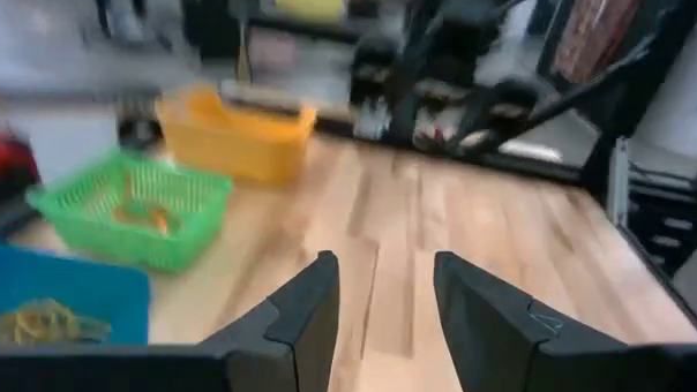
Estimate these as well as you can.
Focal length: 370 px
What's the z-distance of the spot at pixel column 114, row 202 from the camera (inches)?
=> 17 in, roughly.
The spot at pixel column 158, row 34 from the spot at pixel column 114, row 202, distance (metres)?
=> The distance is about 4.52 m.
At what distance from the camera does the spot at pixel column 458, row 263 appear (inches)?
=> Maybe 4 in.
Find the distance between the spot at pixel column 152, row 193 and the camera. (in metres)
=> Its depth is about 0.43 m.
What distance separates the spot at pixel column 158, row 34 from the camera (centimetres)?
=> About 415 cm from the camera.
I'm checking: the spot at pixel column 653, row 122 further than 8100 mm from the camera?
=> no
